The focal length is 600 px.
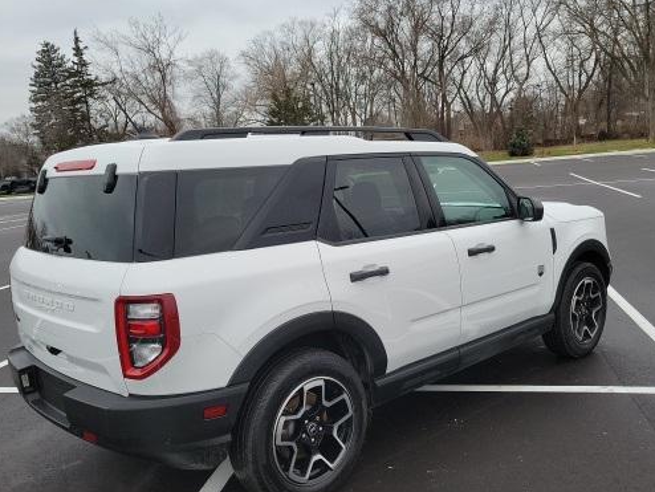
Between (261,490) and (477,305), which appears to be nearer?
(261,490)

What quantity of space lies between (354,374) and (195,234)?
3.60 feet

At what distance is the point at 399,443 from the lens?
3.55 m

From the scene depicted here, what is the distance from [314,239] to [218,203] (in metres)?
0.52

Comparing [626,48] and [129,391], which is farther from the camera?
[626,48]

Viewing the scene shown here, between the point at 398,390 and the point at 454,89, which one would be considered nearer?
the point at 398,390

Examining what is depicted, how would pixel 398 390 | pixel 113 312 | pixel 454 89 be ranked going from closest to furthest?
pixel 113 312
pixel 398 390
pixel 454 89

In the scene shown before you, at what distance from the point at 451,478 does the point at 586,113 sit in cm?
6796

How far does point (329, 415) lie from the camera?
3.09 meters

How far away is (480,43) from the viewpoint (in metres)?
50.2

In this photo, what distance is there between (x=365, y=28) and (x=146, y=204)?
170 feet

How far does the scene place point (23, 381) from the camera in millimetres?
3242

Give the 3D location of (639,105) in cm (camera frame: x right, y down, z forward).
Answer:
(2881, -1296, 5460)

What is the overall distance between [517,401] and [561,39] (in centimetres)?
5711

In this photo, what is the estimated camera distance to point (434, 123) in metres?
53.8

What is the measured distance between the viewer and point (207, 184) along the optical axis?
2.79 metres

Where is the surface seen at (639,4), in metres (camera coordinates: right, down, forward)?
(22.85, -17.64, 43.59)

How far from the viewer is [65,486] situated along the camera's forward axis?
3376 millimetres

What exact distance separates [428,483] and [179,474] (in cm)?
144

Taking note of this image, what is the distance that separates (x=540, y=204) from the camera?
4170 millimetres

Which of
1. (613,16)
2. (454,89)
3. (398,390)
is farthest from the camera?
(454,89)

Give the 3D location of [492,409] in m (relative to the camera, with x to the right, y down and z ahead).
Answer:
(1.11, 1.09, 3.93)

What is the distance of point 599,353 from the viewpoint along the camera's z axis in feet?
15.9
